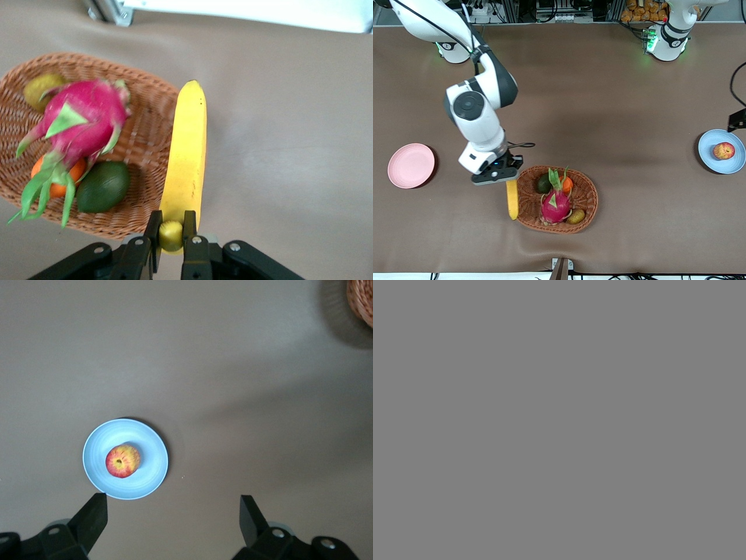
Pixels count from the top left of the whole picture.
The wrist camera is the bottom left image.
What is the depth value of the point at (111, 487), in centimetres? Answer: About 55.4 centimeters
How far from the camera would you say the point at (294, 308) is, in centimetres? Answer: About 48.5 centimeters
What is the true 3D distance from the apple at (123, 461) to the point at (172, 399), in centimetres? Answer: About 17.6 centimeters
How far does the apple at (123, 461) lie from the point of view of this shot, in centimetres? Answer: About 48.5 centimeters
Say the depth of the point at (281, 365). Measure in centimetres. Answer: About 50.8 centimeters
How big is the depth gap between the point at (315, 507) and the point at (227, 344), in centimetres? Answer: About 7.7 centimeters
